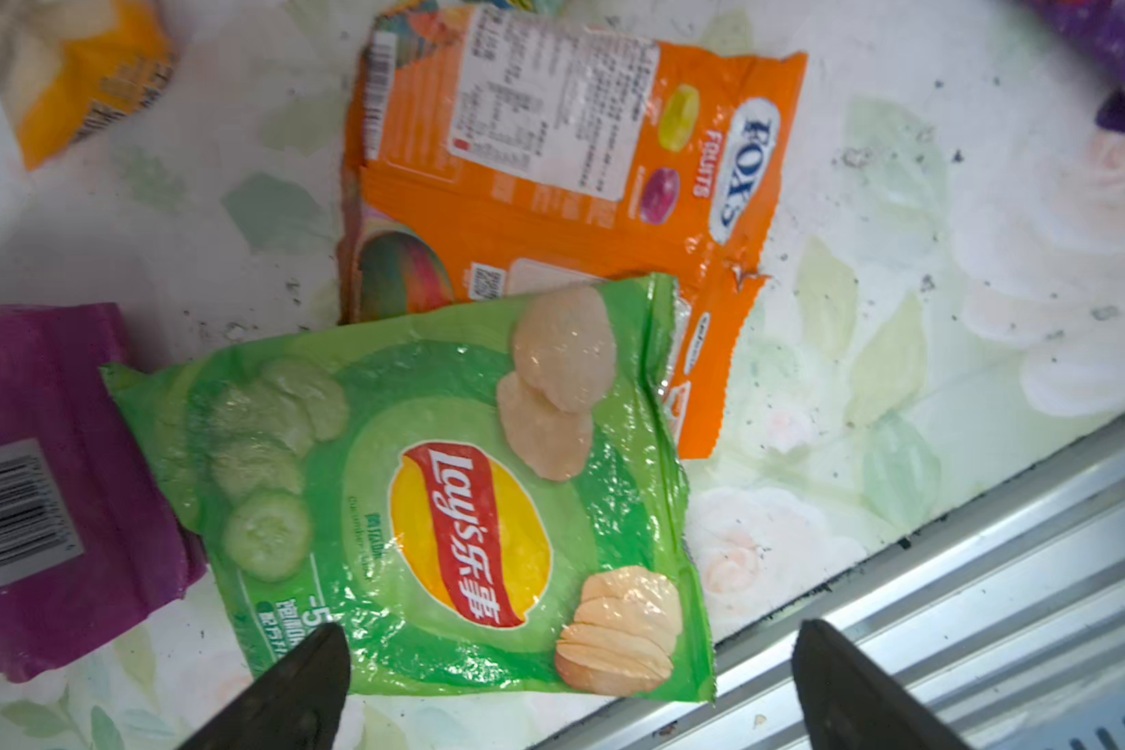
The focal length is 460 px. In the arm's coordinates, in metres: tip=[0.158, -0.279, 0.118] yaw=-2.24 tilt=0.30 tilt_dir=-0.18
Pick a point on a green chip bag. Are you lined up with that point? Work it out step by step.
Green chip bag: at (424, 479)
Going straight down, the gripper lands at: (600, 496)
Gap right in the image ≈ -0.073 m
Gap up in the image ≈ -0.003 m
Image right, in the arm's axes = (cos(yaw), sin(yaw)) = (cos(-2.24), sin(-2.24)) = (-0.620, -0.784)
Image up, in the arm's axes = (-sin(yaw), cos(yaw)) = (0.784, -0.620)
Move = gap right * image right + gap up * image up = -0.073 * (-0.620, -0.784) + (-0.003) * (0.784, -0.620) = (0.043, 0.059) m
New position = tip + move = (0.158, -0.279) + (0.043, 0.059) = (0.201, -0.220) m
Distance to move = sqrt(0.043^2 + 0.059^2) = 0.073 m
Lined up (within 0.02 m)? 0.073 >= 0.02, so no
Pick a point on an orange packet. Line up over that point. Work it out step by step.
Orange packet: at (557, 154)
Going straight down, the gripper lands at: (600, 496)
Gap right in the image ≈ -0.016 m
Gap up in the image ≈ 0.109 m
Image right, in the arm's axes = (cos(yaw), sin(yaw)) = (cos(-2.24), sin(-2.24)) = (-0.620, -0.784)
Image up, in the arm's axes = (-sin(yaw), cos(yaw)) = (0.784, -0.620)
Move = gap right * image right + gap up * image up = -0.016 * (-0.620, -0.784) + 0.109 * (0.784, -0.620) = (0.095, -0.055) m
New position = tip + move = (0.158, -0.279) + (0.095, -0.055) = (0.253, -0.334) m
Distance to move = sqrt(0.095^2 + (-0.055)^2) = 0.110 m
Lined up before the move (within 0.02 m)? 0.110 >= 0.02, so no
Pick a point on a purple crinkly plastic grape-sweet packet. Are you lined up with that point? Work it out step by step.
Purple crinkly plastic grape-sweet packet: at (64, 553)
Going straight down, the gripper lands at: (600, 496)
Gap right in the image ≈ -0.212 m
Gap up in the image ≈ -0.029 m
Image right, in the arm's axes = (cos(yaw), sin(yaw)) = (cos(-2.24), sin(-2.24)) = (-0.620, -0.784)
Image up, in the arm's axes = (-sin(yaw), cos(yaw)) = (0.784, -0.620)
Move = gap right * image right + gap up * image up = -0.212 * (-0.620, -0.784) + (-0.029) * (0.784, -0.620) = (0.109, 0.184) m
New position = tip + move = (0.158, -0.279) + (0.109, 0.184) = (0.267, -0.095) m
Distance to move = sqrt(0.109^2 + 0.184^2) = 0.214 m
Lined up (within 0.02 m)? 0.214 >= 0.02, so no
